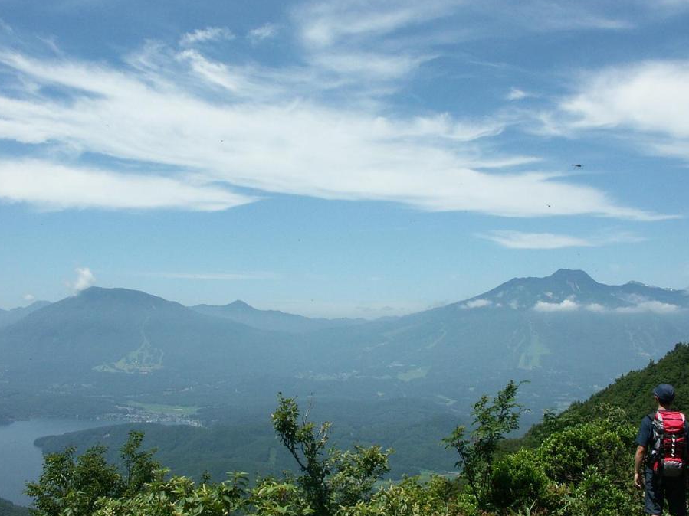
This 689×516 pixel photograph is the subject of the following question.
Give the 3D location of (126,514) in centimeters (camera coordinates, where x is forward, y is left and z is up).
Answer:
(647, 276, -327)

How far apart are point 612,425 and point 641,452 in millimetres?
6762

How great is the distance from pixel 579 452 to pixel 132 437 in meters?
16.6

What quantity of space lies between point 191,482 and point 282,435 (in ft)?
6.60

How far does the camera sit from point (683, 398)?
47.2m

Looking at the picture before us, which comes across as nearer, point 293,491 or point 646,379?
point 293,491

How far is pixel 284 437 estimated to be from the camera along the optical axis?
28.3 ft

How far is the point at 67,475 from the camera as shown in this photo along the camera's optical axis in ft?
59.2

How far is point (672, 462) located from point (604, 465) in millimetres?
4497

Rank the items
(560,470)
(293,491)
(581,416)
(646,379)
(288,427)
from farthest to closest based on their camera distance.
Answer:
(646,379) → (581,416) → (560,470) → (288,427) → (293,491)

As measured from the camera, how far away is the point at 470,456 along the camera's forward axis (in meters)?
9.75

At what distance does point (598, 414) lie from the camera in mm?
15576

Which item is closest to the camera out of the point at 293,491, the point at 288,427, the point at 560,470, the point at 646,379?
the point at 293,491

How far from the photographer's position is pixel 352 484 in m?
9.51

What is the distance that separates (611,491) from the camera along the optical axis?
9.05 metres

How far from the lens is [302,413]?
375 inches

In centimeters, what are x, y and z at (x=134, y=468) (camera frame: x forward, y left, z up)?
(1971, 810, -817)

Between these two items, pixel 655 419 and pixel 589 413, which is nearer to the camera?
pixel 655 419

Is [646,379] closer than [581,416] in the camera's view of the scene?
No

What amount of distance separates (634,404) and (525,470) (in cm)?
4497

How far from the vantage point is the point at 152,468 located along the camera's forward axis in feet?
59.3

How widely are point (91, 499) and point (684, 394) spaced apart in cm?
5186

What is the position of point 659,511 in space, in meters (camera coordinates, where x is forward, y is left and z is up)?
(6.37, -3.90, -3.15)
